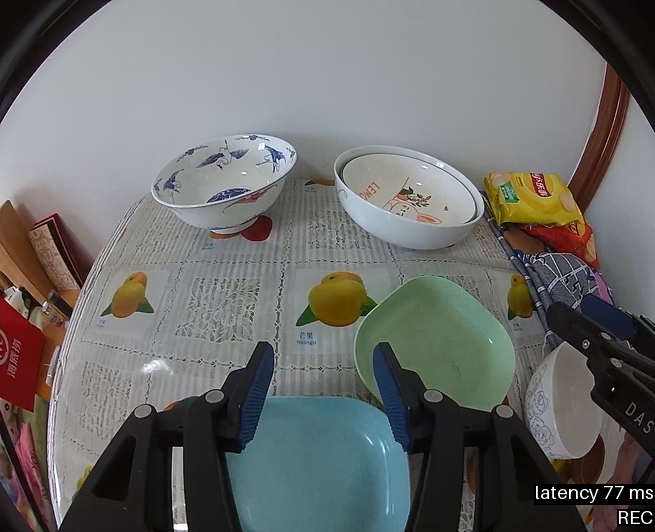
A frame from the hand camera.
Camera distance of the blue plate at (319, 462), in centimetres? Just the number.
15.1
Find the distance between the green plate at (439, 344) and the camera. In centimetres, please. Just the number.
22.1
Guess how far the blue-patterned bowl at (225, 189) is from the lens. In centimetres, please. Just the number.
32.9
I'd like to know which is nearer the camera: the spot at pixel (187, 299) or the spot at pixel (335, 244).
spot at pixel (187, 299)
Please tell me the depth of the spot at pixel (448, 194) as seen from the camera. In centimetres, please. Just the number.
31.6
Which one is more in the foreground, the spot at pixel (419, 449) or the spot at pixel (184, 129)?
spot at pixel (419, 449)
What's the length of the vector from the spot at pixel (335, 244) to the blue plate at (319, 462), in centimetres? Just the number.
22.9
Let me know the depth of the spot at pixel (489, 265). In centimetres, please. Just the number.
28.9
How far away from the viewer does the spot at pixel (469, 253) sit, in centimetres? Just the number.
30.2
